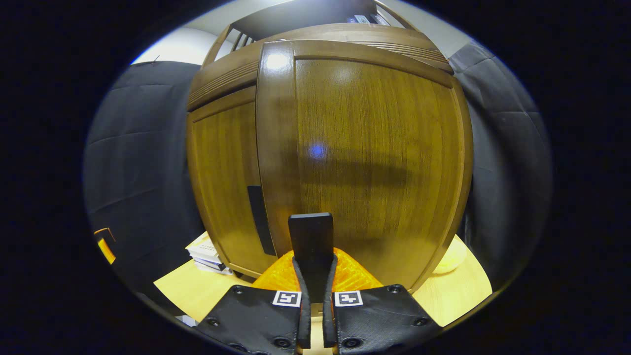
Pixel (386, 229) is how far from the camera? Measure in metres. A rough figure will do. Around 0.13 metres.
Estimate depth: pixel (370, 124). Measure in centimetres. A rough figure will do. I'd estimate 11 centimetres.
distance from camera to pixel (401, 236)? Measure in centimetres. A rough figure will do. Close to 13 centimetres.
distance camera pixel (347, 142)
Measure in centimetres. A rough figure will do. 11 centimetres from the camera.
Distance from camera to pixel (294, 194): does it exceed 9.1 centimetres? Yep.
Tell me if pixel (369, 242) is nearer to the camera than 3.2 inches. Nope.
